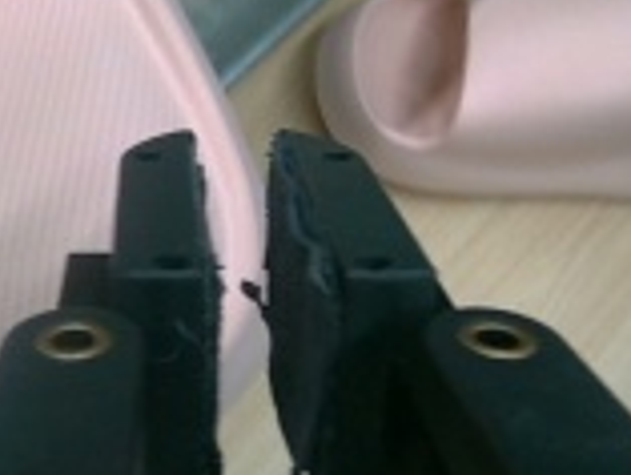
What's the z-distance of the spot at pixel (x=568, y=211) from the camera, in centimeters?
43.9 centimeters
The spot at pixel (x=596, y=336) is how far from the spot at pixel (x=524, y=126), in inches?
4.1 inches
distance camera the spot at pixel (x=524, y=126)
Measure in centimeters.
38.8 centimeters
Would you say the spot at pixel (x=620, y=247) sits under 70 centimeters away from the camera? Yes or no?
yes
